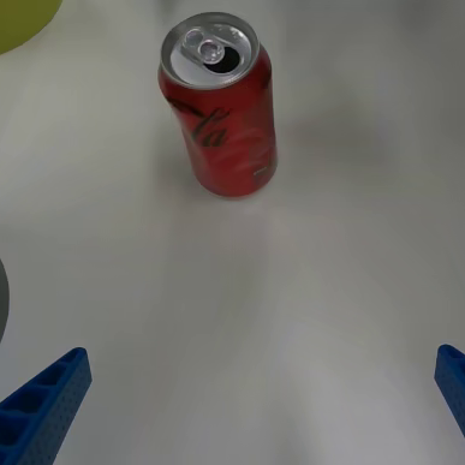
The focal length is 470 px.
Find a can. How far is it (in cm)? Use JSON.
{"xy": [219, 83], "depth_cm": 23.5}
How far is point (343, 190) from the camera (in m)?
0.337
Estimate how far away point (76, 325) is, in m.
0.316
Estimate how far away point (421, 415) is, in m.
0.277
